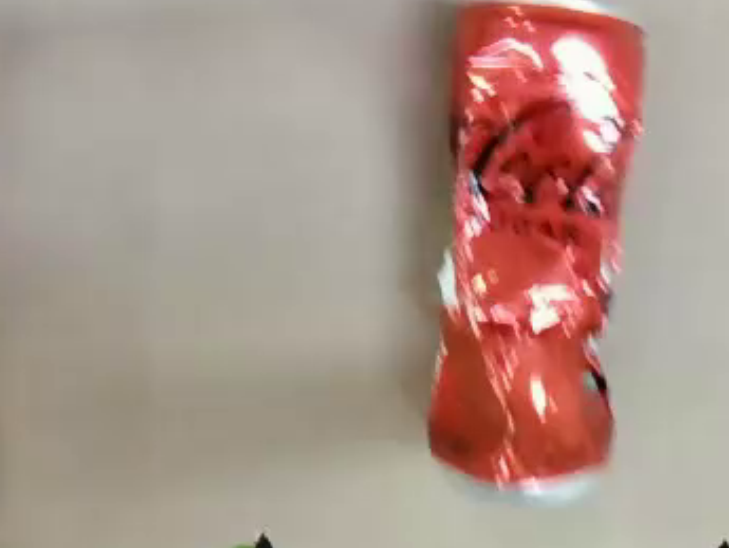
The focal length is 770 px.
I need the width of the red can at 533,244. A grasp on the red can at 533,244 requires a jaw opening of about 4.2cm.
